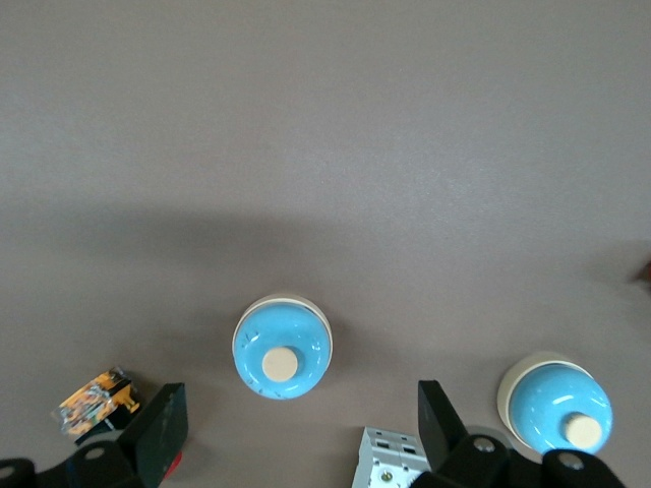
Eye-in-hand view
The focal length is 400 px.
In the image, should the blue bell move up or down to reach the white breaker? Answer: Down
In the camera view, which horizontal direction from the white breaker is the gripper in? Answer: Left
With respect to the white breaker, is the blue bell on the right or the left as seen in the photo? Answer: Left
